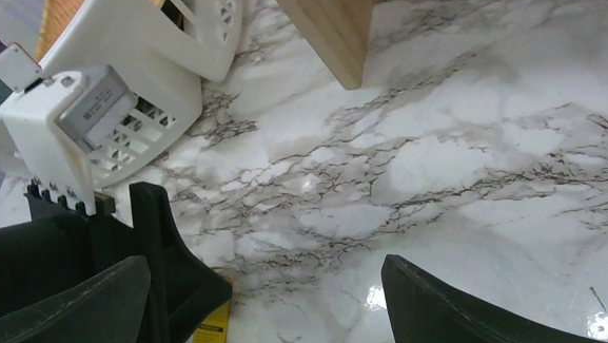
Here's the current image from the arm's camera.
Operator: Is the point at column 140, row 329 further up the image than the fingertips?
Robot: no
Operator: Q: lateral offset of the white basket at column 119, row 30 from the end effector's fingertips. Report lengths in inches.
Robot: left 5
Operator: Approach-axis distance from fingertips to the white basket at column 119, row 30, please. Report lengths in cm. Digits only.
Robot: 24
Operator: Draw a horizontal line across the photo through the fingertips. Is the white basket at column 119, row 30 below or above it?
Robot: above
